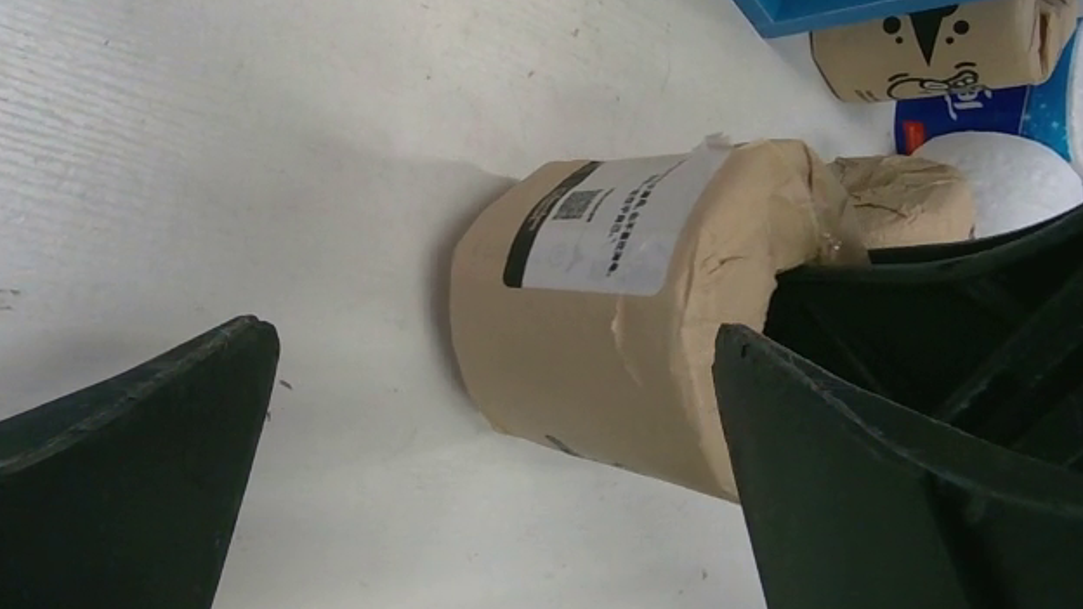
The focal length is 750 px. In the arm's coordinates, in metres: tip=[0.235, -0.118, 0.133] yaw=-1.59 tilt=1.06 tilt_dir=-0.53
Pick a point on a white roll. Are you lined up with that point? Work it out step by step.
White roll: at (1024, 179)
Going straight down, the gripper lands at: (248, 295)
Gap right in the picture ≈ 0.446 m
Gap up in the picture ≈ 0.058 m
Picture right, in the arm's axes = (cos(yaw), sin(yaw)) = (cos(-1.59), sin(-1.59)) = (-0.019, -1.000)
Picture up, in the arm's axes = (-sin(yaw), cos(yaw)) = (1.000, -0.019)
Move = gap right × picture right + gap up × picture up = 0.446 × (-0.019, -1.000) + 0.058 × (1.000, -0.019) = (0.050, -0.447) m
Target = tip + move = (0.235, -0.118) + (0.050, -0.447) = (0.285, -0.565) m
Distance to move = √(0.050² + (-0.447)²) = 0.450 m
Lined up (within 0.02 m)? 0.450 ≥ 0.02, so no
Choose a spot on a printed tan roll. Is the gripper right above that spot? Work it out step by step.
Printed tan roll: at (962, 49)
Going straight down, the gripper lands at: (248, 295)
Gap right in the picture ≈ 0.360 m
Gap up in the picture ≈ 0.124 m
Picture right, in the arm's axes = (cos(yaw), sin(yaw)) = (cos(-1.59), sin(-1.59)) = (-0.019, -1.000)
Picture up, in the arm's axes = (-sin(yaw), cos(yaw)) = (1.000, -0.019)
Move = gap right × picture right + gap up × picture up = 0.360 × (-0.019, -1.000) + 0.124 × (1.000, -0.019) = (0.117, -0.362) m
Target = tip + move = (0.235, -0.118) + (0.117, -0.362) = (0.352, -0.480) m
Distance to move = √(0.117² + (-0.362)²) = 0.380 m
Lined up (within 0.02 m)? 0.380 ≥ 0.02, so no
